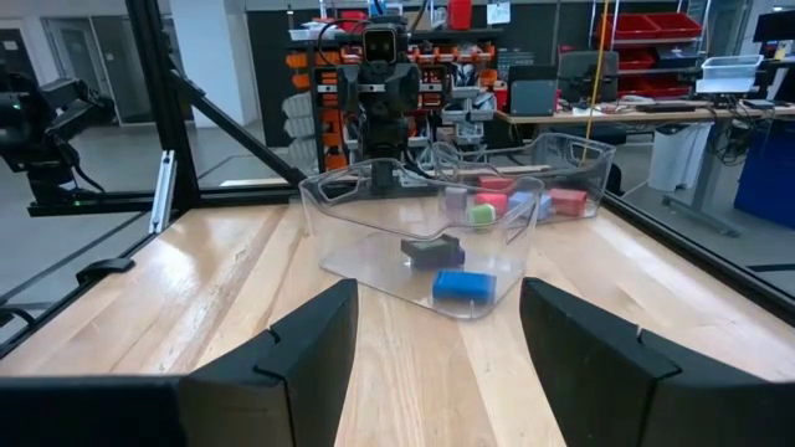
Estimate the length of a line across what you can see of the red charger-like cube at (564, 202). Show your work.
Actual span ≈ 5.1 cm
Edge pixels: (553, 201), (586, 204)
Span in the image = √((586 - 553)² + (204 - 201)²) = 33 px
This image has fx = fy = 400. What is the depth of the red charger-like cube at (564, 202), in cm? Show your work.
Distance = focal length × actual span / span in the image = 400 × 5.1 / 33 = 61.8 cm
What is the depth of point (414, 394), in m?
0.30
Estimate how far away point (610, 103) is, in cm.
257.4
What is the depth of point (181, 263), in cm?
52.0
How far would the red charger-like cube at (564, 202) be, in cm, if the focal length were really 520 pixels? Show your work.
Distance = focal length × actual span / span in the image = 520 × 5.1 / 33 = 80.4 cm
